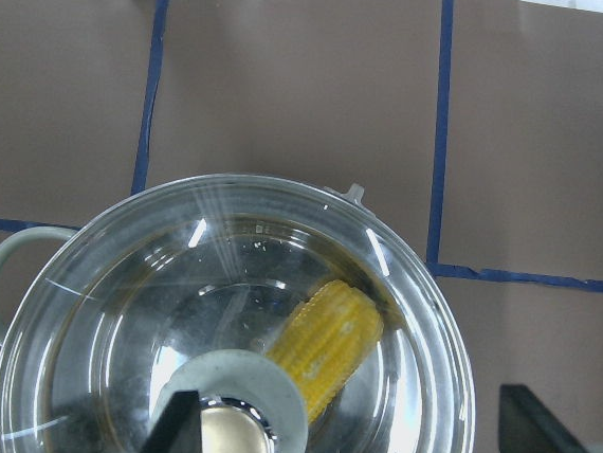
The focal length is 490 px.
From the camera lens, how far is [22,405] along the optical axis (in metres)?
0.254

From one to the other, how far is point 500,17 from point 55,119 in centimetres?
37.9

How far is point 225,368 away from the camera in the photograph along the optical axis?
224mm

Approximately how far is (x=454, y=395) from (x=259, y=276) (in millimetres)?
154

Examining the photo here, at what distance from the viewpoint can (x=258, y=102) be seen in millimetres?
402

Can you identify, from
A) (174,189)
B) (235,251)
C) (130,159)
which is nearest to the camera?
(174,189)

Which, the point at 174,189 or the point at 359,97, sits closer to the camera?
the point at 174,189

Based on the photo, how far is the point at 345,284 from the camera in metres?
0.316

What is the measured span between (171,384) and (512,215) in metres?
0.304

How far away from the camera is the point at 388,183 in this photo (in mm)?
401

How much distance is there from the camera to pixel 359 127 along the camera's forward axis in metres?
0.404

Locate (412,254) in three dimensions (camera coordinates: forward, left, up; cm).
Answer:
(26.7, -6.0, -1.5)

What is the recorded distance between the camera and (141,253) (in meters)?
0.282

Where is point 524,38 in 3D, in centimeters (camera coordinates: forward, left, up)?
(41.5, -19.1, 16.1)

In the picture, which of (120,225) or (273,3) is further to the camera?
(273,3)

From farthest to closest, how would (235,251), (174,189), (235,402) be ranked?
(235,251), (174,189), (235,402)

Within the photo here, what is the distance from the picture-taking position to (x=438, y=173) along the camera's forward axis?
40.3 centimetres

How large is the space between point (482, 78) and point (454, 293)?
18.2 cm

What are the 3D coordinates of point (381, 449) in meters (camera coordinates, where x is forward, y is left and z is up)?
(0.314, -0.051, -0.142)

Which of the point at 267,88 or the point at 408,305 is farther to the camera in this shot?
the point at 267,88

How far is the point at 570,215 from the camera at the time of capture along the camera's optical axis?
1.328ft

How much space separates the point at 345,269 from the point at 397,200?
10.4 centimetres

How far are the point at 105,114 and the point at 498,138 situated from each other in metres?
0.323
